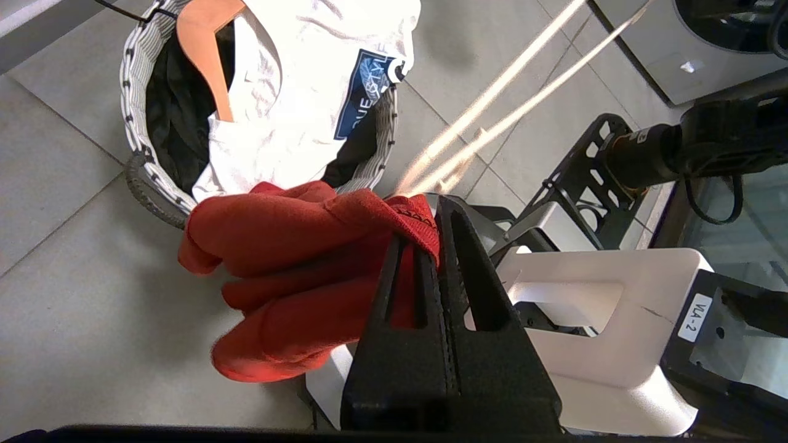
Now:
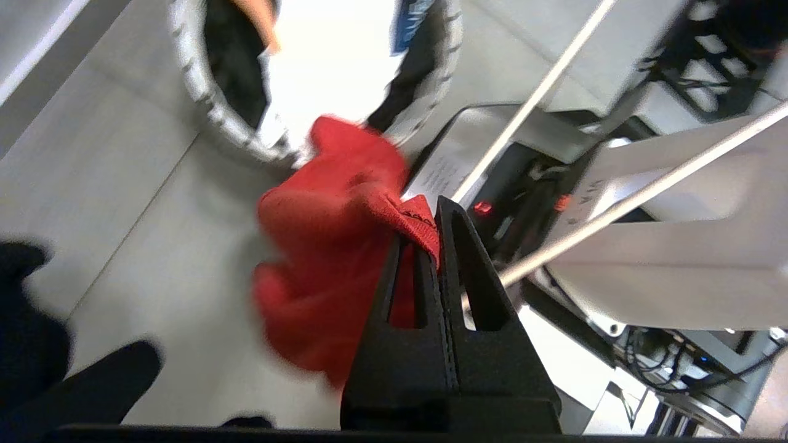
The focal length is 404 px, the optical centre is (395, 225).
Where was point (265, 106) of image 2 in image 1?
[205, 165]
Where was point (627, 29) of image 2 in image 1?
[540, 140]
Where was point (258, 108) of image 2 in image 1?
[195, 168]
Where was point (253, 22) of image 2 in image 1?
[209, 84]
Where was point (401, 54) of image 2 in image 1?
[345, 139]
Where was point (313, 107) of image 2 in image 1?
[253, 174]
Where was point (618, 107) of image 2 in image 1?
[525, 217]
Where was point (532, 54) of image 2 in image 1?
[460, 147]
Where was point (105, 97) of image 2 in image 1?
[18, 118]
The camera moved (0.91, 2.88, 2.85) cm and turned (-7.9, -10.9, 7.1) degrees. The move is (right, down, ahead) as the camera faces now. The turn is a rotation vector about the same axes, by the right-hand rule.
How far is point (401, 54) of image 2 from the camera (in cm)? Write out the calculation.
Match in image 1: (345, 139)
Lens distortion: small
Corrected for the turn = (345, 139) rotated by (7.9, 10.9, -7.1) degrees = (408, 82)
Disparity in y = 82 - 54 = 28 px
Pixels from centre = 82 - 225 = -143 px
Depth = (focal length × move down - pixels from centre × move ahead) / disparity = (404 × 2.88 - (-143) × 2.85) / 28 = (1163.52 - (-407.55)) / 28 = 1571.07 / 28 = 56.1 cm
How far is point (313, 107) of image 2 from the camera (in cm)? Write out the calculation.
Match in image 1: (253, 174)
Lens distortion: small
Corrected for the turn = (253, 174) rotated by (7.9, 10.9, -7.1) degrees = (324, 133)
Disparity in y = 133 - 107 = 26 px
Pixels from centre = 133 - 225 = -92 px
Depth = (focal length × move down - pixels from centre × move ahead) / disparity = (404 × 2.88 - (-92) × 2.85) / 26 = (1163.52 - (-262.2)) / 26 = 1425.72 / 26 = 54.8 cm
